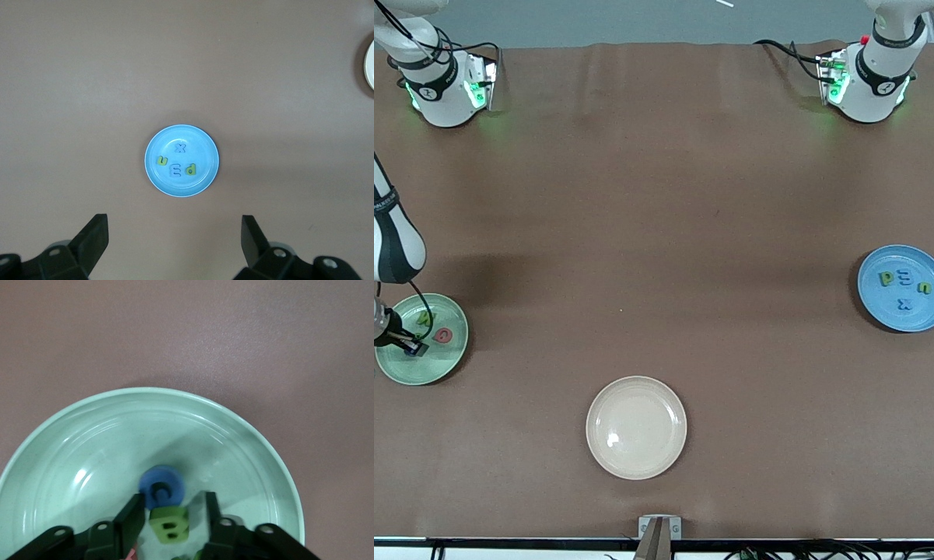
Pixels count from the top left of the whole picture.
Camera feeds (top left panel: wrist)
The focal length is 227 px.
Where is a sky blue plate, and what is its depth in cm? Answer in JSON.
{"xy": [207, 178], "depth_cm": 62.6}
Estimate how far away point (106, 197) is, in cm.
64.2
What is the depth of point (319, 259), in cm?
9.9
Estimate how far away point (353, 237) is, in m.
0.674
